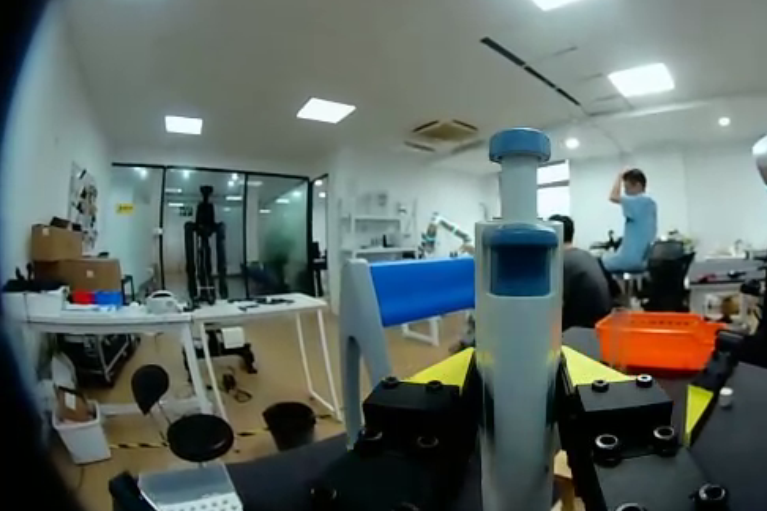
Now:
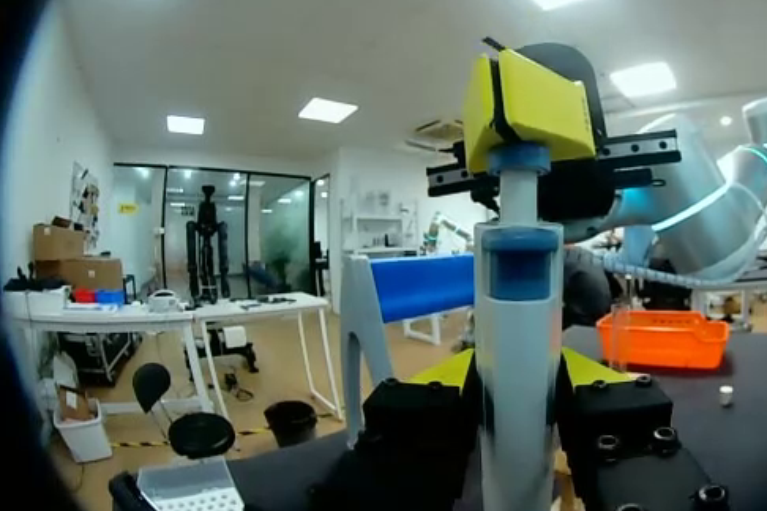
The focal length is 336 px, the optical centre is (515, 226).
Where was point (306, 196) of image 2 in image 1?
[304, 196]
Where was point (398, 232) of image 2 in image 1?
[396, 232]
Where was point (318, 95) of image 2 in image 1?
[315, 95]
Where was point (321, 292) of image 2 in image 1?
[319, 293]
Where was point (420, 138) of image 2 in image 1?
[418, 138]
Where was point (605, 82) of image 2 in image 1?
[603, 83]
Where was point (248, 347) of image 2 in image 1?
[246, 348]
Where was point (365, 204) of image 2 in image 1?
[363, 204]
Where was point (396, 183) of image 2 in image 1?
[394, 184]
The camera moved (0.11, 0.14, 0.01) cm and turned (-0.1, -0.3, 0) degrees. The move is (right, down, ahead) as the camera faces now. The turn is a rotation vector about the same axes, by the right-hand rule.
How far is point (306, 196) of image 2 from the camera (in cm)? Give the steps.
In image 1: (304, 196)
Lens distortion: too large to triangulate
Depth by eye ≈ 519.0 cm
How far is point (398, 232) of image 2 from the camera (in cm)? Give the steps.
In image 1: (396, 232)
Lens distortion: small
With the camera's turn undone = (396, 232) rotated by (0.1, 0.3, 0) degrees = (398, 231)
Disparity in y = 231 - 232 = -1 px, too small to triangulate
Depth by eye ≈ 507.4 cm
